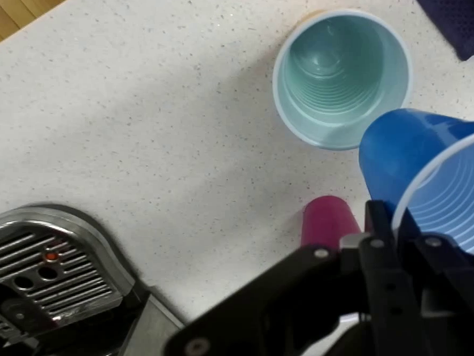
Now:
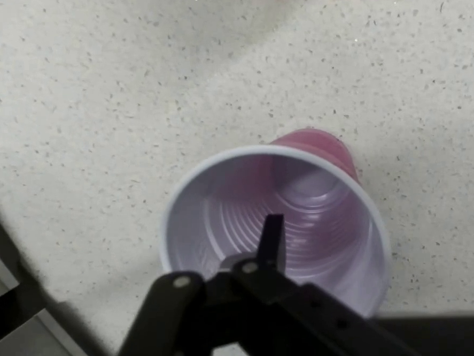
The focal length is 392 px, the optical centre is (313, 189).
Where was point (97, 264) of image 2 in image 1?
[179, 264]
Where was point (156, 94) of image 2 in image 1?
[236, 177]
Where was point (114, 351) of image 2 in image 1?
[183, 312]
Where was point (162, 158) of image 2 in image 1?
[234, 210]
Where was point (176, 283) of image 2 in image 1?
on the gripper
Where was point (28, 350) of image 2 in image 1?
[153, 320]
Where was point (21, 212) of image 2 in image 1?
[131, 236]
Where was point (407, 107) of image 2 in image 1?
hidden
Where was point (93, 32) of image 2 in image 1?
[200, 143]
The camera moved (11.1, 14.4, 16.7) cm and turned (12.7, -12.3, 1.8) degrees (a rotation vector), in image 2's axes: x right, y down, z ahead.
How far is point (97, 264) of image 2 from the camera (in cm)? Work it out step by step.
In image 1: (179, 264)
Lens distortion: small
Corrected for the turn = (179, 264) rotated by (-12.7, 12.3, -1.8) degrees = (266, 357)
Parallax in x = 266 - 97 = 169 px
Pixels from centre = 266 - 313 = -47 px
Depth = (focal length · move right - pixels from centre · move ahead) / parallax = (392 · 11.1 - (-47) · 16.7) / 169 = (4351.2 - (-784.9)) / 169 = 5136.1 / 169 = 30.4 cm
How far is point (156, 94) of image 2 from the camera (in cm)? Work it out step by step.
In image 1: (236, 177)
Lens distortion: small
Corrected for the turn = (236, 177) rotated by (-12.7, 12.3, -1.8) degrees = (322, 266)
Parallax in y = 266 - 94 = 172 px
Pixels from centre = 266 - 189 = 77 px
Depth = (focal length · move down - pixels from centre · move ahead) / parallax = (392 · 14.4 - 77 · 16.7) / 172 = (5644.8 - 1285.9) / 172 = 4358.9 / 172 = 25.3 cm
